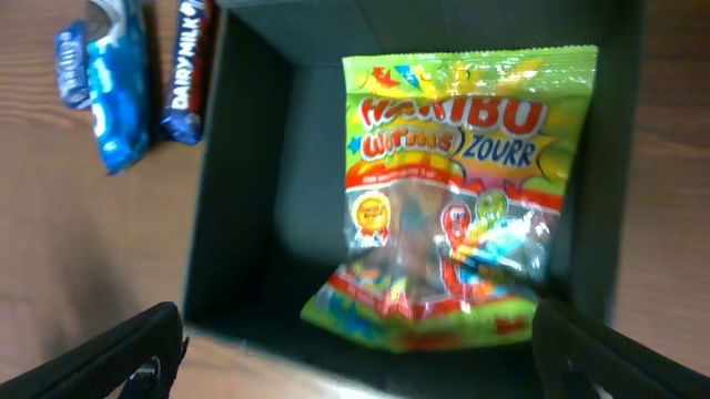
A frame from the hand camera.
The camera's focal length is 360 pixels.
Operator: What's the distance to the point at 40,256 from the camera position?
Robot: About 36.5 cm
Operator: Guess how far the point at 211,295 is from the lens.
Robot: About 21.0 cm
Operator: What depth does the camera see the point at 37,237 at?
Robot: About 36.9 cm
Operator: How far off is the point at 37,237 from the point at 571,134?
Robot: About 48.3 cm
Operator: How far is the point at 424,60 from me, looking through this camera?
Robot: About 21.8 cm
